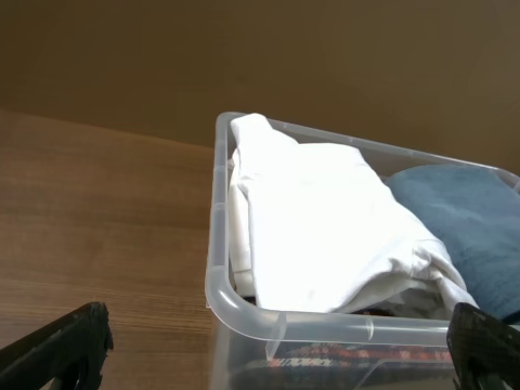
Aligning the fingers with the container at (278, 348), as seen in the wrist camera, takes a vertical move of 65 millimeters down.
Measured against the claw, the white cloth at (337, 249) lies right.
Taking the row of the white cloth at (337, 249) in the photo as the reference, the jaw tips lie below it.
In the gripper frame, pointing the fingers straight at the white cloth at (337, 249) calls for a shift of 36 millimeters right and 57 millimeters down.
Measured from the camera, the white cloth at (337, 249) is 225 millimeters away.
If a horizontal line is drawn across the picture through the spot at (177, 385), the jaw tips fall above it.
